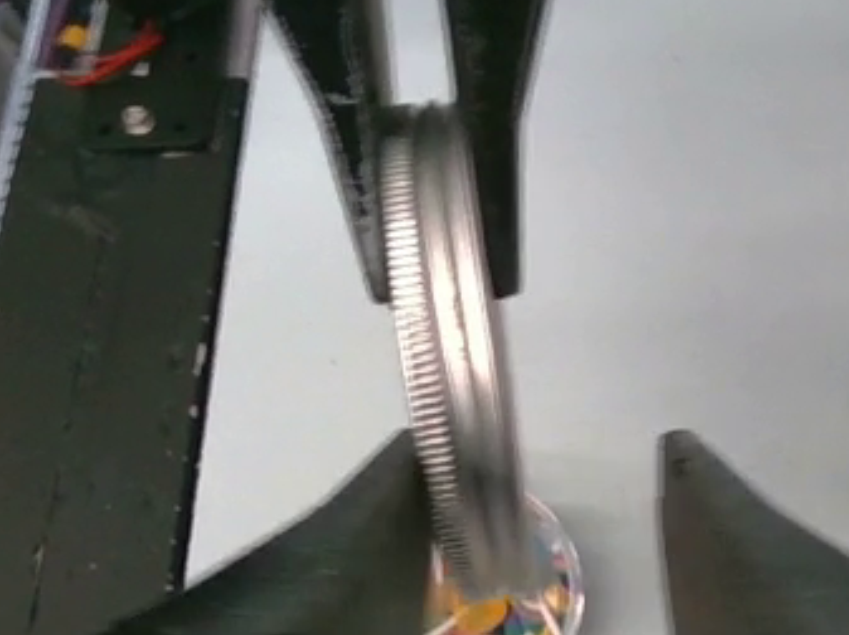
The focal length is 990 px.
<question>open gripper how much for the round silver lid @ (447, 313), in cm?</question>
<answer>1.4cm</answer>
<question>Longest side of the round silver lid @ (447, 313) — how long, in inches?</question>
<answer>2.7in</answer>
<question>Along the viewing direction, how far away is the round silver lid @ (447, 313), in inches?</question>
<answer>5.1in</answer>
